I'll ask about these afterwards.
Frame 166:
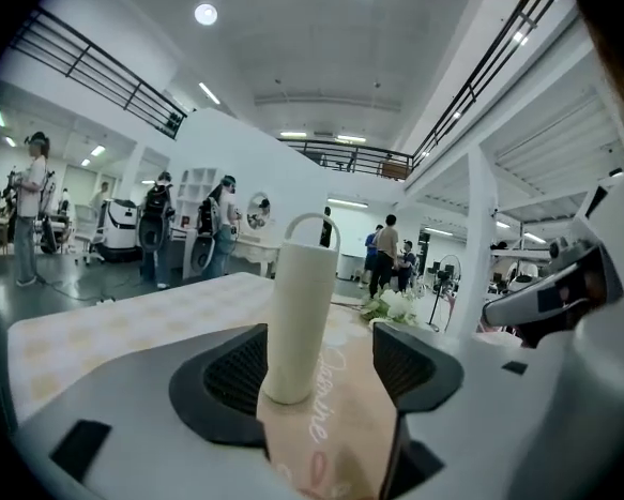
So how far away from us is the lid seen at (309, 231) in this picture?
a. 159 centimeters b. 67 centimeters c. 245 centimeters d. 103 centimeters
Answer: c
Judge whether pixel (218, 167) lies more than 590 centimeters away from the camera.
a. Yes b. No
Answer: b
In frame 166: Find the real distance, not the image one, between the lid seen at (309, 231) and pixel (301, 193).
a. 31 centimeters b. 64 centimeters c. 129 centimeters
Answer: b
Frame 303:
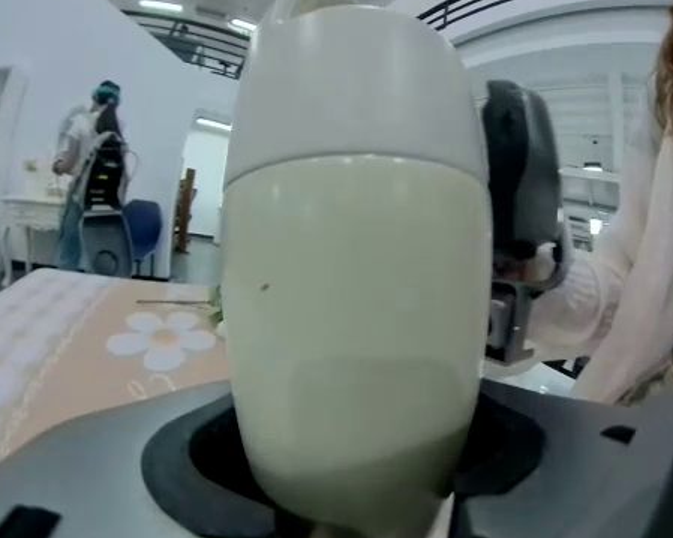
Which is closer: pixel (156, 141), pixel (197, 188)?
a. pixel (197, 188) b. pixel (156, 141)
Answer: b
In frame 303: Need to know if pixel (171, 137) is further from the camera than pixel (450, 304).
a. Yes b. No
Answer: a
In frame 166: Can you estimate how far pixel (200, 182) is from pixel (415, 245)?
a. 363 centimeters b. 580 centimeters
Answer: b
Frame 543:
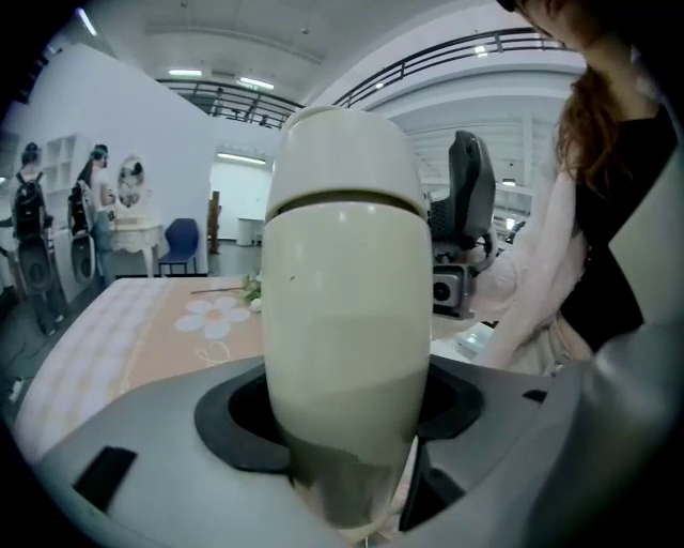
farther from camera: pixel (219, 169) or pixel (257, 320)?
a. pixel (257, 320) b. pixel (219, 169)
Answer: b
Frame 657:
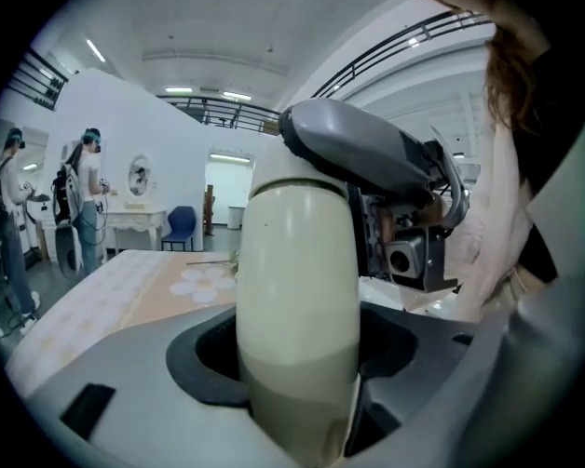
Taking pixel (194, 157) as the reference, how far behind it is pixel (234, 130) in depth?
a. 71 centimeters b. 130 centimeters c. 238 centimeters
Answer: b
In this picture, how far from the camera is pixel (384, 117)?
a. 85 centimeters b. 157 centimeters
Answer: b
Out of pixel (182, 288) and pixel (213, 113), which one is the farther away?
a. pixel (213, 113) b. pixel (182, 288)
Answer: a
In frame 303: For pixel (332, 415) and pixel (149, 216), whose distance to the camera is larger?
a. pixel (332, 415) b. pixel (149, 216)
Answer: b
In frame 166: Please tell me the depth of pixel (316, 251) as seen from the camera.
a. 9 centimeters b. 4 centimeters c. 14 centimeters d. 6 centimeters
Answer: c
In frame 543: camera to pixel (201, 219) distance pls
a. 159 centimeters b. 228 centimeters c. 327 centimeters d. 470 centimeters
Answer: a
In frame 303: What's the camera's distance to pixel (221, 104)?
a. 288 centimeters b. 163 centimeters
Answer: a
